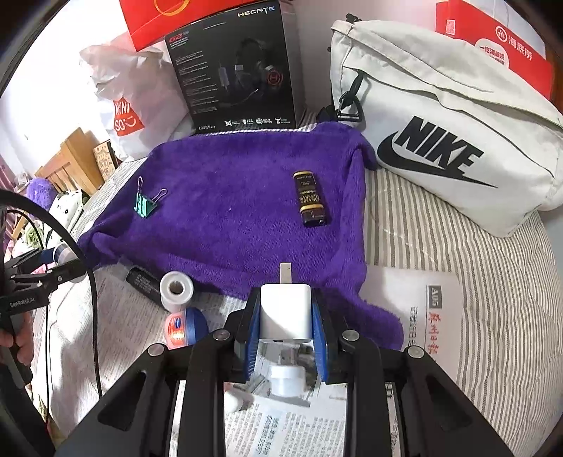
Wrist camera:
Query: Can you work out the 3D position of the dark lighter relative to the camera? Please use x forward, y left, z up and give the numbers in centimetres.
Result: (20.8, -2.5, 3.0)
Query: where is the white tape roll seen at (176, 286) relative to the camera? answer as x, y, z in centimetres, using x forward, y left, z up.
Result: (15.8, 9.0, -3.9)
